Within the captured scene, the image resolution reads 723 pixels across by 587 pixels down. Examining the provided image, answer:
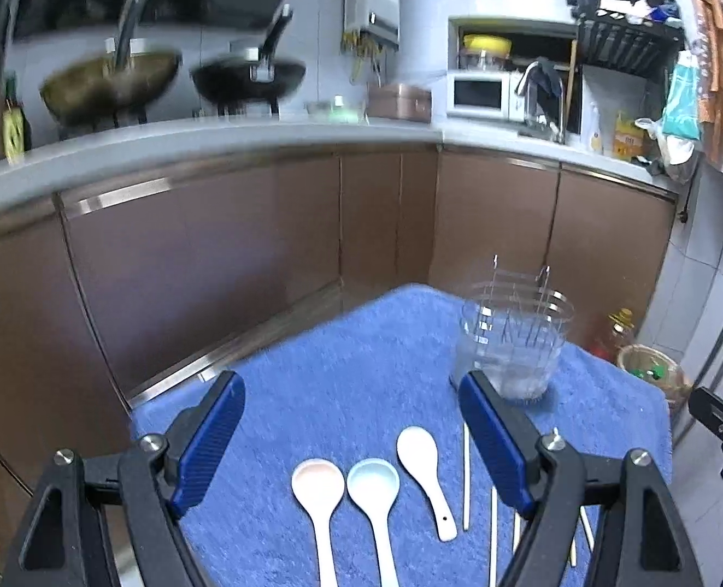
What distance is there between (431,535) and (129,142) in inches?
21.55

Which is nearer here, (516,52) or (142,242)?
(142,242)

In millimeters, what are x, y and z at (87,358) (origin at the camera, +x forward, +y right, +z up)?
(339, -375, -93)

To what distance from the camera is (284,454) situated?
0.329m

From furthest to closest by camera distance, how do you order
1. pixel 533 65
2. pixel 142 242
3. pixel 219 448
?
pixel 533 65 > pixel 142 242 > pixel 219 448

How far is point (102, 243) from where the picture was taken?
0.329 meters

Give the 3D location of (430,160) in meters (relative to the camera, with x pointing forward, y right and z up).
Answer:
(1.078, 0.240, 0.459)

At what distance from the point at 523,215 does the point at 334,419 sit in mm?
985

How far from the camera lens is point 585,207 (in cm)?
90.1

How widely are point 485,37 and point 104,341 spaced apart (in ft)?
6.215

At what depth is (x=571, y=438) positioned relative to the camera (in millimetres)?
336

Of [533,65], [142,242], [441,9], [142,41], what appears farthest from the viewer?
[441,9]

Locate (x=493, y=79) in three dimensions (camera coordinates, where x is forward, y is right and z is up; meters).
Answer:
(1.295, 0.650, 1.030)

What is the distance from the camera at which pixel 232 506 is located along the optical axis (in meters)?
0.260

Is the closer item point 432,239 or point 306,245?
point 306,245

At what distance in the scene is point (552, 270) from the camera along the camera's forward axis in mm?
1053

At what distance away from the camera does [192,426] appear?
0.273 ft

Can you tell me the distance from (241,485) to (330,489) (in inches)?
3.63

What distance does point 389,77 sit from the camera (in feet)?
5.207

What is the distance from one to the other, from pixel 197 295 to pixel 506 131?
153.9 cm

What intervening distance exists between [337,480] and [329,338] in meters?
0.269

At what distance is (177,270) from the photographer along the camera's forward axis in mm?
443
